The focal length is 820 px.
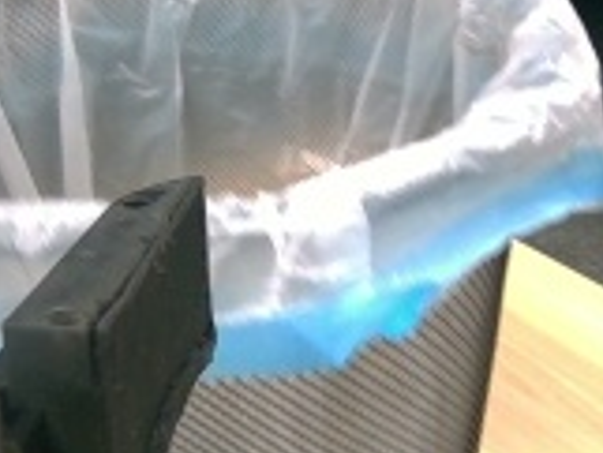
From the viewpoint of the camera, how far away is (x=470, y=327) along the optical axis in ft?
0.833

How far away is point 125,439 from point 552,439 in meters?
0.416

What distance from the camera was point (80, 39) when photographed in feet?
1.163

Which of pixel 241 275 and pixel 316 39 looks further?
pixel 316 39

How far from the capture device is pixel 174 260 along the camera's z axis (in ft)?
0.295

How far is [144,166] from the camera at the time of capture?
1.267ft

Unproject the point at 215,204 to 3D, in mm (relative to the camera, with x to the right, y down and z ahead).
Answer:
(-16, -5, 162)

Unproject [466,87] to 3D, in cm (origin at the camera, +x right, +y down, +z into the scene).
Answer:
(6.1, -5.1, 29.1)

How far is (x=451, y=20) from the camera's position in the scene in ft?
0.983

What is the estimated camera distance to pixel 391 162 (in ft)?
0.582

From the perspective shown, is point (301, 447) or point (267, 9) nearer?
point (301, 447)

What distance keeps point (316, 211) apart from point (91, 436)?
0.314ft

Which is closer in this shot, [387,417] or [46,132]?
[387,417]

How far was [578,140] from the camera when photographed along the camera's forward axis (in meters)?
0.201

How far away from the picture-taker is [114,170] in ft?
1.253

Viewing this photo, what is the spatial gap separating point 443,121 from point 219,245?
18.6 cm

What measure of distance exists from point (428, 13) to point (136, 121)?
0.145 metres

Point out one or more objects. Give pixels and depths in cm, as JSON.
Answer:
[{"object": "bin", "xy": [308, 447], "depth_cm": 22.8}]
